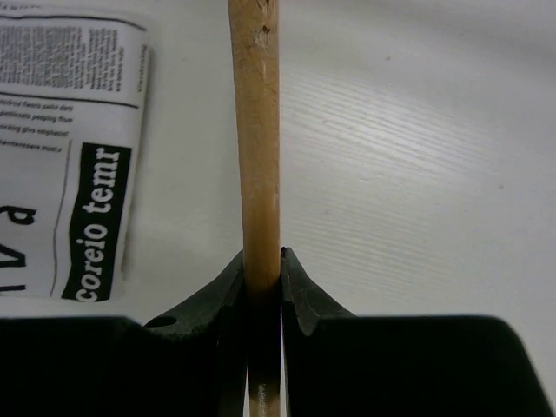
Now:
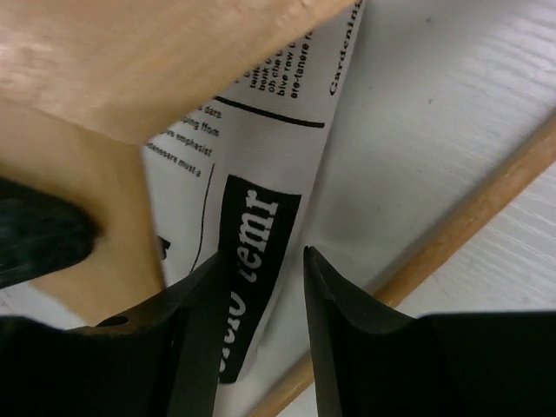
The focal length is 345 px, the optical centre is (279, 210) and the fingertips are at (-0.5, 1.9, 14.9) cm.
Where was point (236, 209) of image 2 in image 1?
[90, 163]
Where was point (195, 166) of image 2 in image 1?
[56, 146]
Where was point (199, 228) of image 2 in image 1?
[62, 183]
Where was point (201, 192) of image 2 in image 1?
[62, 160]
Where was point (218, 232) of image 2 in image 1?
[78, 182]
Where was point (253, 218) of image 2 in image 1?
[103, 165]
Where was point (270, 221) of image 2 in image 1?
[115, 165]
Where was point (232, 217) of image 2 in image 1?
[87, 169]
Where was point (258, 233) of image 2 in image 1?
[107, 174]
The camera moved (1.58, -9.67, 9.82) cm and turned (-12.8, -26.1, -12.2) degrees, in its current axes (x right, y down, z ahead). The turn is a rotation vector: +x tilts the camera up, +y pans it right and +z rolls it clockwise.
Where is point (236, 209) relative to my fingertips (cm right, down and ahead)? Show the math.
Same point in image 1: (90, 163)
Lens distortion: small
Corrected for the turn = (90, 163) rotated by (12.8, 26.1, 12.2) degrees = (278, 70)
Shift in y = 70 - 209 = -139 px
Pixels from centre = 70 - 210 = -140 px
Depth = (focal length · move down - pixels from centre · move ahead) / shift = (345 · (-9.67) - (-140) · 9.82) / (-139) = (-3336.15 - (-1374.8)) / (-139) = -1961.35 / (-139) = 14.1 cm
Right of the camera = (x - centre x) · depth / focal length = (236 - 279) · 14.1 / 345 = -1.8 cm
Down from the camera = (y - centre y) · depth / focal length = (209 - 210) · 14.1 / 345 = 0.0 cm
From the fingertips = (right, down, depth) - fingertips = (-1.8, 0.0, 14.1) - (-0.5, 1.9, 14.9) = (-1.3, -1.9, -0.8) cm
Is that point where the fingertips would close? no
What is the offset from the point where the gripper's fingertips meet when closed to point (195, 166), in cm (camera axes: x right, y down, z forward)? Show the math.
Same point in image 1: (56, 146)
Lens distortion: small
Corrected for the turn = (56, 146) rotated by (12.8, 26.1, 12.2) degrees = (253, 50)
Shift in y = 50 - 166 = -116 px
Pixels from centre = 50 - 210 = -160 px
Depth = (focal length · move down - pixels from centre · move ahead) / shift = (345 · (-9.67) - (-160) · 9.82) / (-116) = (-3336.15 - (-1571.2)) / (-116) = -1764.95 / (-116) = 15.2 cm
Right of the camera = (x - centre x) · depth / focal length = (195 - 279) · 15.2 / 345 = -3.7 cm
Down from the camera = (y - centre y) · depth / focal length = (166 - 210) · 15.2 / 345 = -1.9 cm
From the fingertips = (right, down, depth) - fingertips = (-3.7, -1.9, 15.2) - (-0.5, 1.9, 14.9) = (-3.2, -3.8, 0.3) cm
Is that point where the fingertips would close? no
